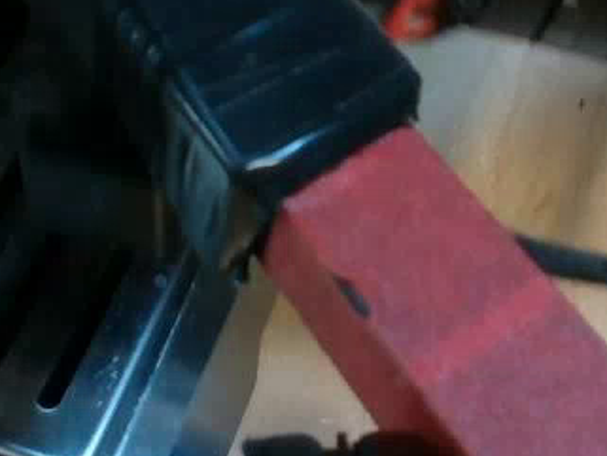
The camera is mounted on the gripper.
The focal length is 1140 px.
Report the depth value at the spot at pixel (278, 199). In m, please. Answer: 0.123 m
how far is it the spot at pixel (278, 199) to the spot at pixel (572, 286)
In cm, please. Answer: 23.4 cm
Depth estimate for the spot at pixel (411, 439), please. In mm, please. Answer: 111 mm
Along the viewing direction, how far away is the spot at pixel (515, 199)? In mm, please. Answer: 353 mm
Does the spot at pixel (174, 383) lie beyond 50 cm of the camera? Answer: nope
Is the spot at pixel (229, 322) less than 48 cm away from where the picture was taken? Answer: yep
